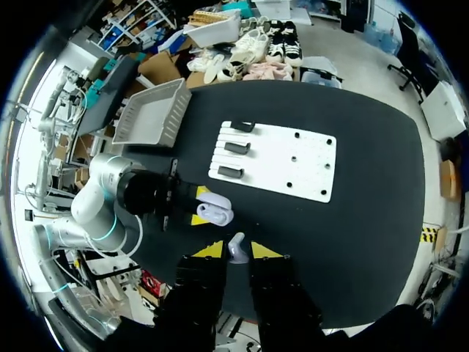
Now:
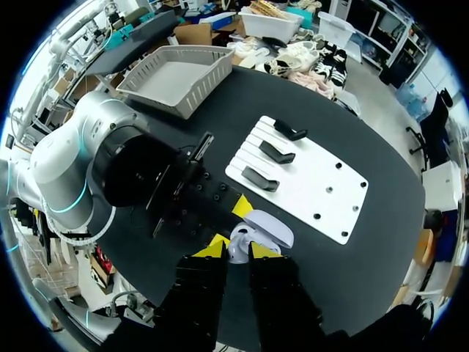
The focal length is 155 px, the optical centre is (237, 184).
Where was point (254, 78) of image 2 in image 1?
[211, 92]
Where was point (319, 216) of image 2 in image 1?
[290, 184]
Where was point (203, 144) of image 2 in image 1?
[172, 165]
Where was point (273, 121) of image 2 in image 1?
[230, 123]
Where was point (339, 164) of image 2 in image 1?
[297, 133]
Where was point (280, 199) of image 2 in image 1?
[254, 181]
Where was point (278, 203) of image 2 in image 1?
[254, 184]
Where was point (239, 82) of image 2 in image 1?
[200, 101]
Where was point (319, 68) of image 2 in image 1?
[272, 50]
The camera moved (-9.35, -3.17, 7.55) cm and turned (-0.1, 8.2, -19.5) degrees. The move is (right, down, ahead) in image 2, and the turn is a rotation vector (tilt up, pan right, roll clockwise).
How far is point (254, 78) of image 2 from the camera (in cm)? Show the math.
In image 1: (211, 92)
Lens distortion: too large to triangulate
Depth ~ 36.1 cm
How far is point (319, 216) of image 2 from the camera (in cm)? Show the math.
In image 1: (290, 184)
Lens distortion: too large to triangulate
Depth ~ 26.2 cm
